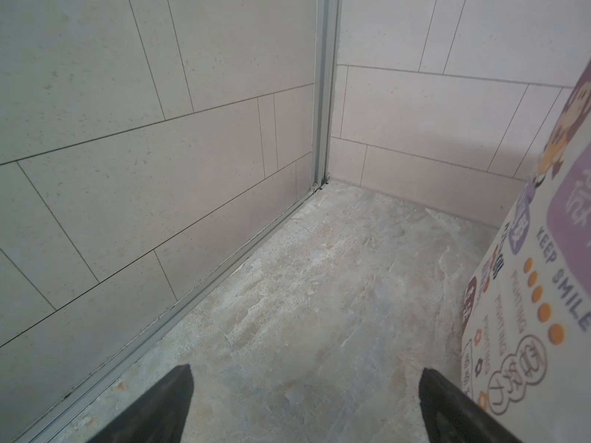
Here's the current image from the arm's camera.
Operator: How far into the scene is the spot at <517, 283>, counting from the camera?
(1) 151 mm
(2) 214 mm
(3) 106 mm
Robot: (1) 151 mm
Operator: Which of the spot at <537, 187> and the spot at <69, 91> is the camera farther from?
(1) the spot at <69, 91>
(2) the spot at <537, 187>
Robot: (1) the spot at <69, 91>
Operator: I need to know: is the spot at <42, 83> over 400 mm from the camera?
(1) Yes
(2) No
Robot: (2) No
